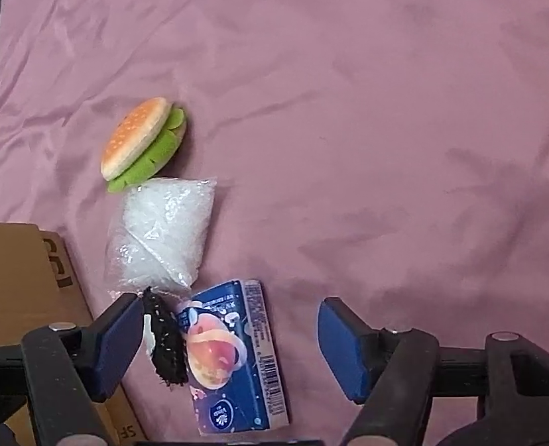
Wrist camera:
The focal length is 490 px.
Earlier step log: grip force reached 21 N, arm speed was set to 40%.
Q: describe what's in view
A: An open two-finger gripper is over a pinkish cloth with a toy burger, a clear plastic packet with white contents, a small black and white item, a blue pack with a fruit picture, and part of a cardboard box at the left.
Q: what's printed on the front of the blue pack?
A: It has a large peach-coloured, fruit-like picture on it.
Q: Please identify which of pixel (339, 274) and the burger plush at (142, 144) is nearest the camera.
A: Pixel (339, 274).
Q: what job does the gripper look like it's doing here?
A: It looks like it's about to pick up one of the small items lying near the cardboard box, maybe to pack or sort them.
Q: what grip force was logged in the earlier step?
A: 21 N
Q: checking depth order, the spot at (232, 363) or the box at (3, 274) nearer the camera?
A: The spot at (232, 363), by the look of it.
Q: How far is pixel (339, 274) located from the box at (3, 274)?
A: Around 23.3 centimeters.
